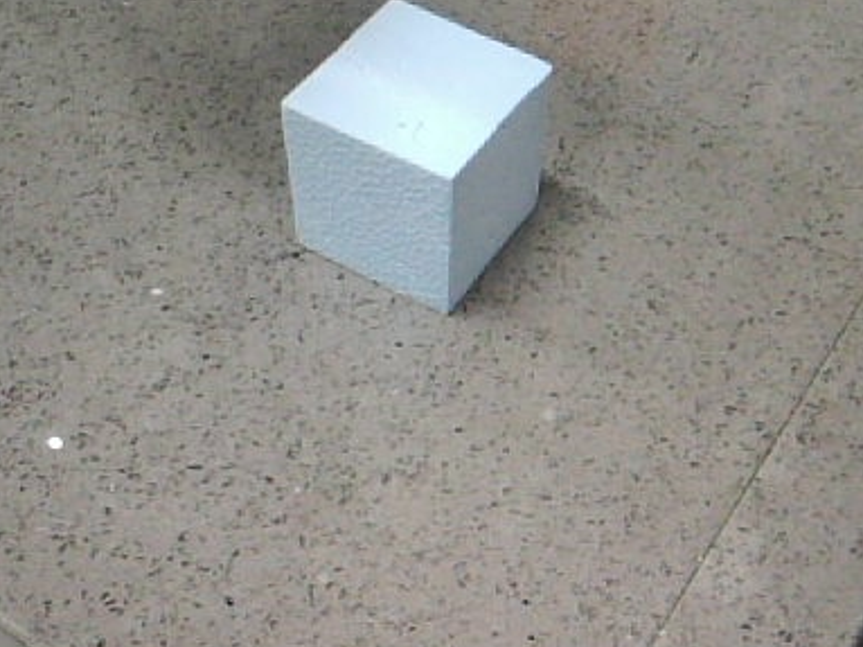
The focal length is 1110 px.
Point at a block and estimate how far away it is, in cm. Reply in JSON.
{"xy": [415, 131], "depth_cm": 32.0}
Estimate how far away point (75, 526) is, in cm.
31.5
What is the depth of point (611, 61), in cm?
43.0
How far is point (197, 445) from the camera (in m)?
0.331
